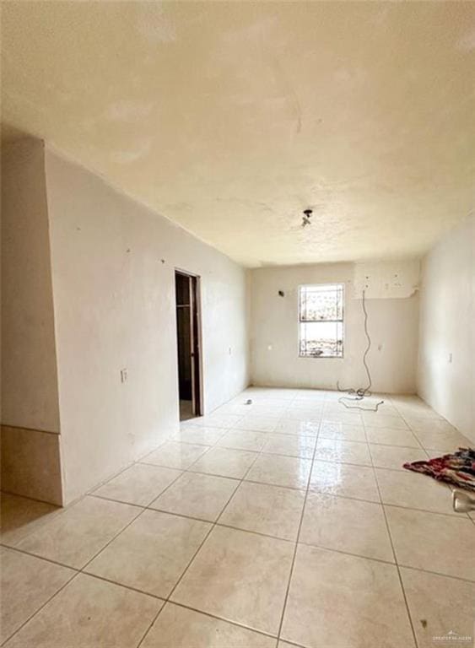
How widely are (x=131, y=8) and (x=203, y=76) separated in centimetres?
38

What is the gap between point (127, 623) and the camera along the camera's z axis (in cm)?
129

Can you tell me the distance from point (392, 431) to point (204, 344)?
8.84 feet

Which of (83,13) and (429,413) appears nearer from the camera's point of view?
(83,13)

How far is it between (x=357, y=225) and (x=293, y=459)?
2841mm

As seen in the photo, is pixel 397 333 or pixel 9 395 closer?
pixel 9 395

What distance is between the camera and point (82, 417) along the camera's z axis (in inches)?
89.1

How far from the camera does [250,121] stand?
5.69ft

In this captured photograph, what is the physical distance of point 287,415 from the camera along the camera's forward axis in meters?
4.27

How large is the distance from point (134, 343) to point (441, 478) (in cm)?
298

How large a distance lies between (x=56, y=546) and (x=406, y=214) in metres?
4.26

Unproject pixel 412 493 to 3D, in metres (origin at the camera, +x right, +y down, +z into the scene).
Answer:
(1.37, 1.32, 2.26)

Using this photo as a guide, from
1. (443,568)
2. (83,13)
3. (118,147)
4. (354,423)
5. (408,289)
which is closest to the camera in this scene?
(83,13)

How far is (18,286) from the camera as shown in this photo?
83.5 inches

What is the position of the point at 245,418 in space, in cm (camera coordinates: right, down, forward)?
(11, 135, 416)

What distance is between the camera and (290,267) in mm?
6062

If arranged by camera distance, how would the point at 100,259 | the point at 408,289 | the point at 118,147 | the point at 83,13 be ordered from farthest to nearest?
the point at 408,289 → the point at 100,259 → the point at 118,147 → the point at 83,13

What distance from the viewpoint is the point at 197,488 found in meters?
2.36

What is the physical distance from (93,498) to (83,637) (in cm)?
110

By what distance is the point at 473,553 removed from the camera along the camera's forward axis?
1667 millimetres

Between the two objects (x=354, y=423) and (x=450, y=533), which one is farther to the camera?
(x=354, y=423)

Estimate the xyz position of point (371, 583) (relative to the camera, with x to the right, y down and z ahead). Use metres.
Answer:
(0.69, 1.33, 1.48)

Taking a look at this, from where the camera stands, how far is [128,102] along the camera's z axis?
5.17 ft
